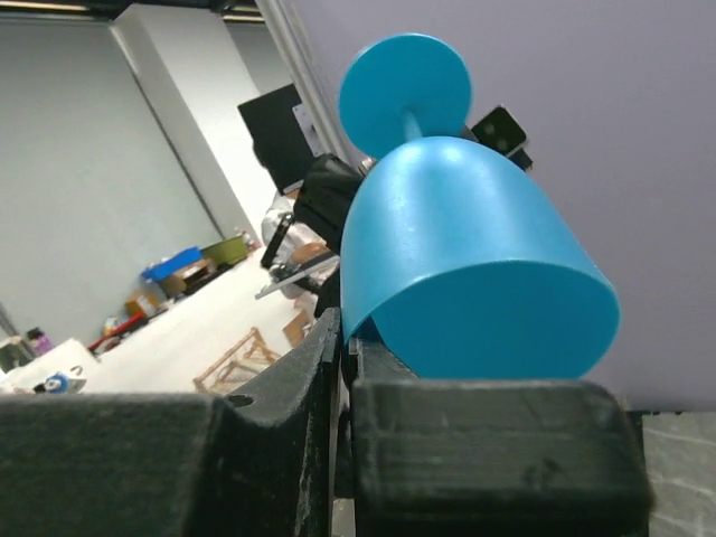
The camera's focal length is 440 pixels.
What distance separates pixel [162, 68] from the camera in centimetres?
about 305.7 centimetres
how far away is pixel [452, 413] from the camera in this shot
Measure in centimetres.
about 3.3 centimetres
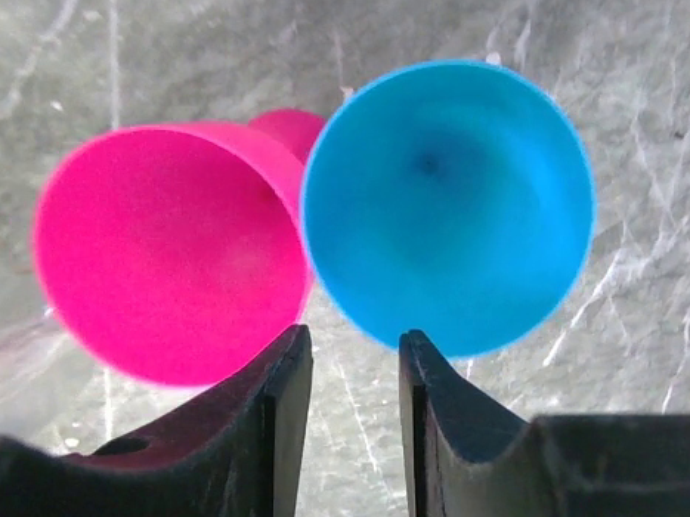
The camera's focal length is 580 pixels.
What distance separates pixel [95, 169] from the camera in centimetres?
about 18.0 centimetres
how far away is pixel [681, 389] from the camera in this shot
Measure in centimetres.
about 34.1 centimetres
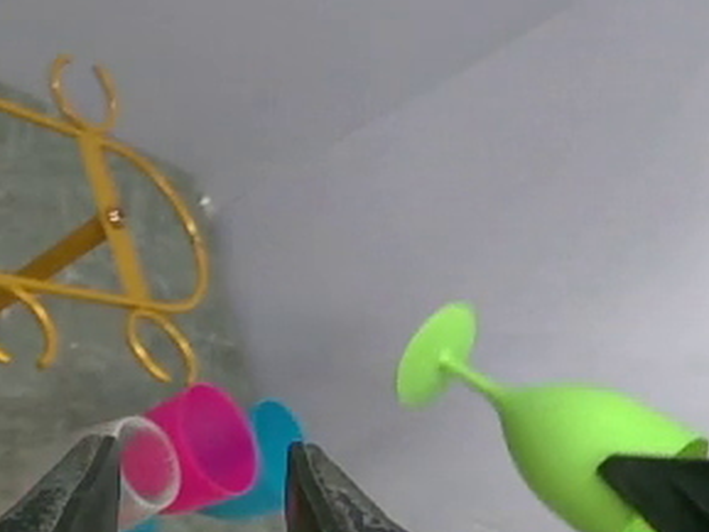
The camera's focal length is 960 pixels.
What distance separates pixel [469, 40] from the camera in centimetres?
about 102.7 centimetres
how far away is pixel [366, 202] from the camera in this shot
Measure in centimetres.
about 108.2 centimetres
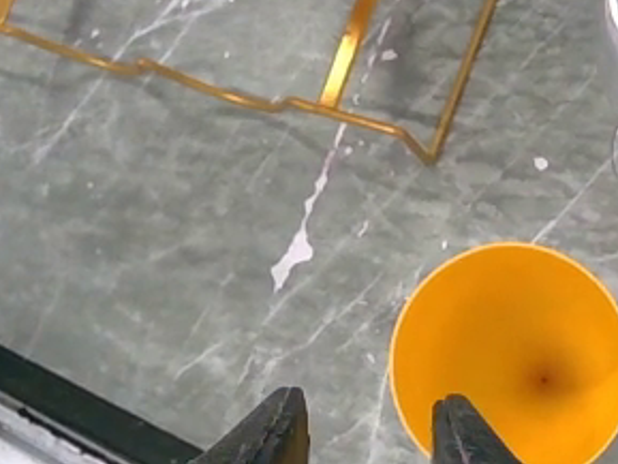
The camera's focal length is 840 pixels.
What distance separates pixel [381, 116] from the camera in centimetres?
about 49.3 centimetres
how far away is pixel [591, 152] from the camera in this shot
Measure in centimetres.
about 44.2 centimetres
